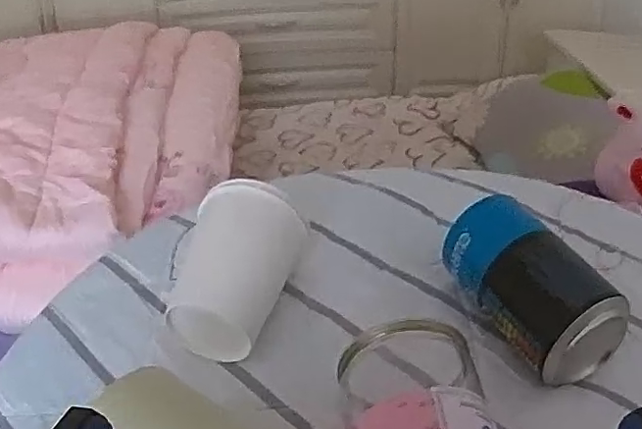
Q1. Does the white cup measure less than 10 cm from side to side? (Y/N)
A1. Y

Q2. Could you estimate how far the pink quilt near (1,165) is from the camera? No need to be exact.
A2. 85 cm

Q3. Give me the longest visible dimension of the white cup. No need to be exact.
A3. 11 cm

Q4. Depth estimate for the white cup, please. No need to be exact.
A4. 34 cm

Q5. Estimate the real-world distance between the white cup near (246,241) and the pink quilt near (1,165). No need to be exact.
A5. 74 cm

